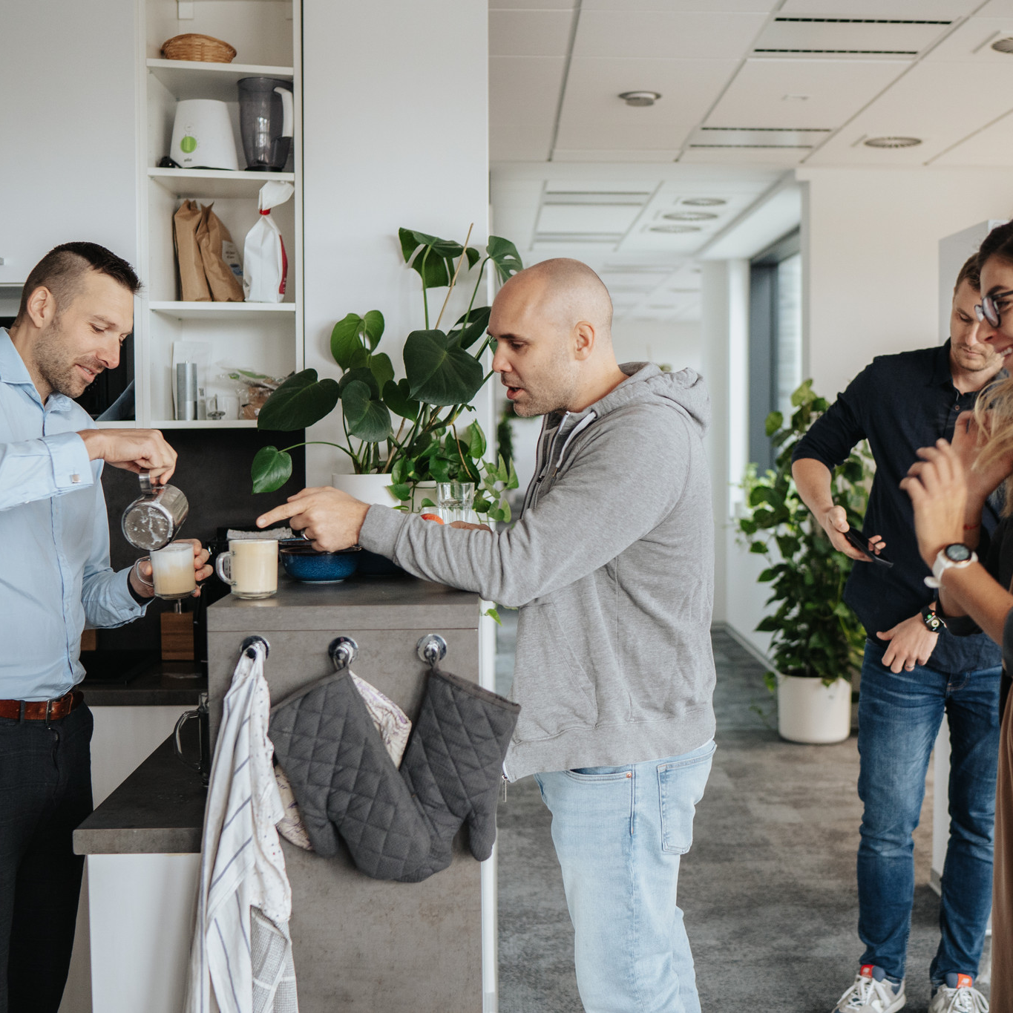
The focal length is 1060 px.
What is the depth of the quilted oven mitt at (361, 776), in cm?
132.7
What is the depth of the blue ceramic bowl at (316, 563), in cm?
153.5
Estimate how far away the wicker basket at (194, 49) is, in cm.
258.8
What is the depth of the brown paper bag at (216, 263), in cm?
269.9
